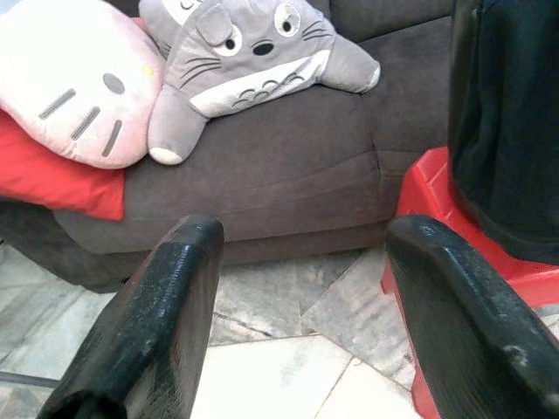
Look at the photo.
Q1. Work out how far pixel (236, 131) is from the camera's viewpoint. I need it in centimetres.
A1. about 68.2 centimetres

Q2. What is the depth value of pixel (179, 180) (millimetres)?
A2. about 673 millimetres

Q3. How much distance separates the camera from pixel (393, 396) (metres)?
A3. about 0.681 metres

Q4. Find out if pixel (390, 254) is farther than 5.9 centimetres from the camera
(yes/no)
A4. yes

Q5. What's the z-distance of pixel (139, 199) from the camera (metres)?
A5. about 0.690 metres

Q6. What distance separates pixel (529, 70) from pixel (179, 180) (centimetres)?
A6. about 57.7 centimetres

